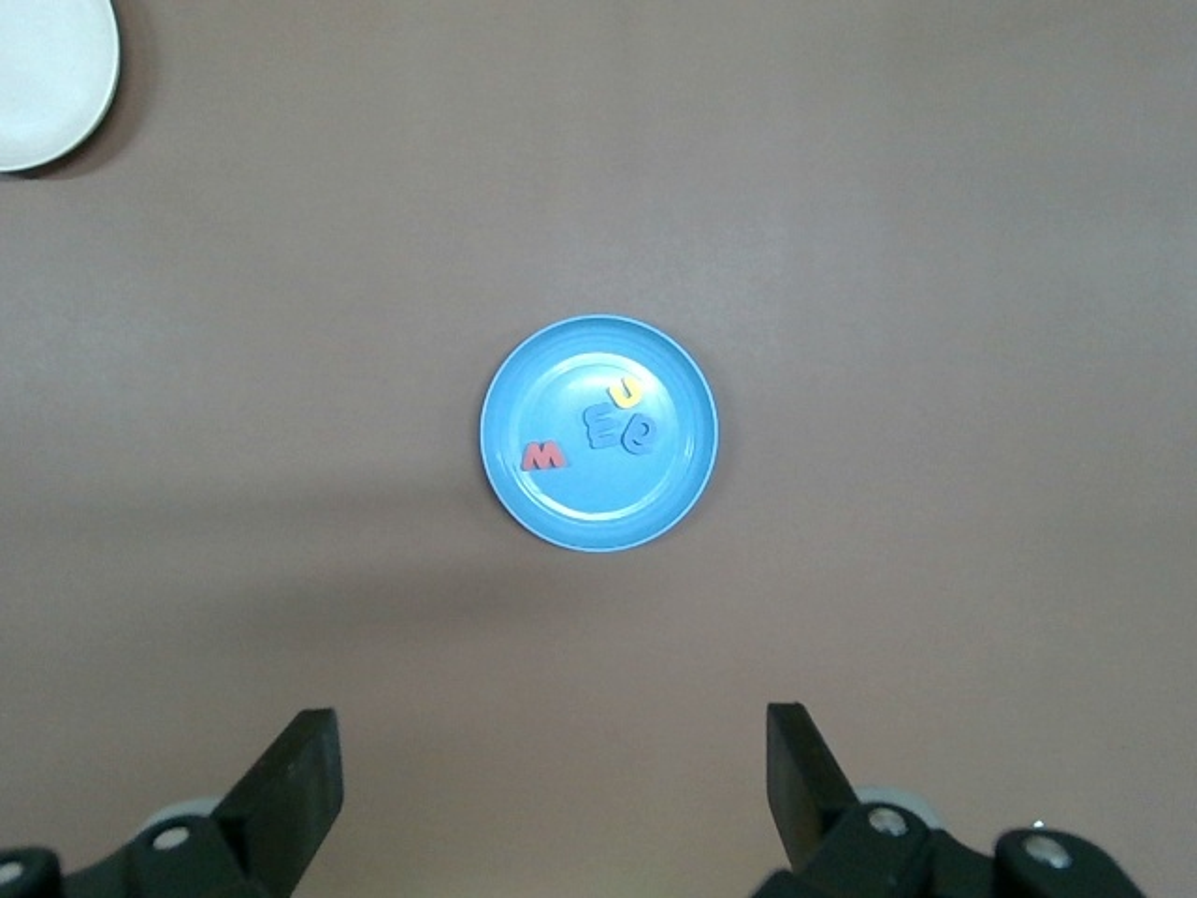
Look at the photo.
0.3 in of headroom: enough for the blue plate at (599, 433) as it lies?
No

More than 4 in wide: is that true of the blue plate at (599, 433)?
Yes

